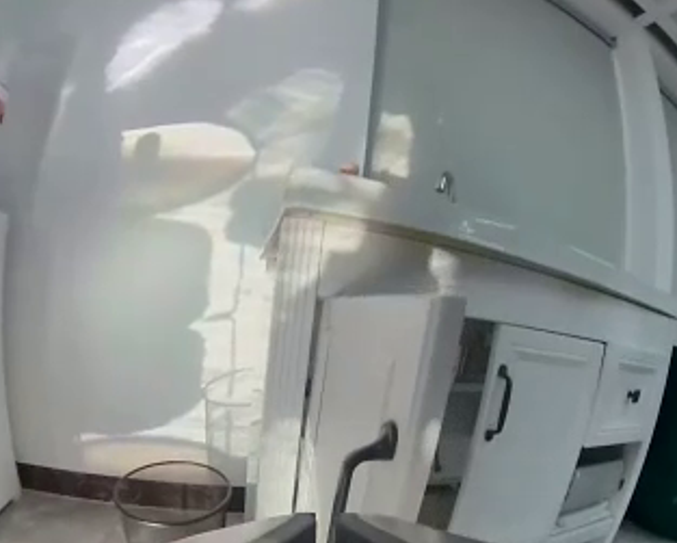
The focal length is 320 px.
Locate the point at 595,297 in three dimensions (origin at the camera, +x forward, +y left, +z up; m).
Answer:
(0.543, -0.489, -0.025)

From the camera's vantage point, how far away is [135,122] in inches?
32.25

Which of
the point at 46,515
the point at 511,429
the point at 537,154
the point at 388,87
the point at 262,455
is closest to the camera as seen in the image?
the point at 262,455

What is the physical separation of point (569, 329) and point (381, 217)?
0.416m

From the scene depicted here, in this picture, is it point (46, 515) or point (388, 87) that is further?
point (388, 87)

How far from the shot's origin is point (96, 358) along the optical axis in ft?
2.411

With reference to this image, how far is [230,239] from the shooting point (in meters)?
0.856

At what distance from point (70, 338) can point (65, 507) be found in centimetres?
51.9

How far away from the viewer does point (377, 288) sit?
0.428 m

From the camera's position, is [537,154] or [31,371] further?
[537,154]

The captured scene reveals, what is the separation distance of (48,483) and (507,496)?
1.252m

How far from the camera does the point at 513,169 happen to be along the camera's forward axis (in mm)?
1301

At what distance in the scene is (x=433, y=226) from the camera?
0.418m

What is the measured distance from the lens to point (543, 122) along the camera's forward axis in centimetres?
138.8

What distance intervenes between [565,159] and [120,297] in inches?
73.07

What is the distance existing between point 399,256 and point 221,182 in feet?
2.028

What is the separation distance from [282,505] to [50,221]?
93.8 centimetres

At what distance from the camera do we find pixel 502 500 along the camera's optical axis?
1.542ft

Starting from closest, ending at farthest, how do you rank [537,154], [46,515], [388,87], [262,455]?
[262,455] → [46,515] → [388,87] → [537,154]

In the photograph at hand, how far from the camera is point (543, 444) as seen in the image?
19.61 inches

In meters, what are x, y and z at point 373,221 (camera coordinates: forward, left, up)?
(0.403, -0.042, 0.061)

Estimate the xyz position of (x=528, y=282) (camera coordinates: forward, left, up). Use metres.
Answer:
(0.498, -0.307, -0.007)
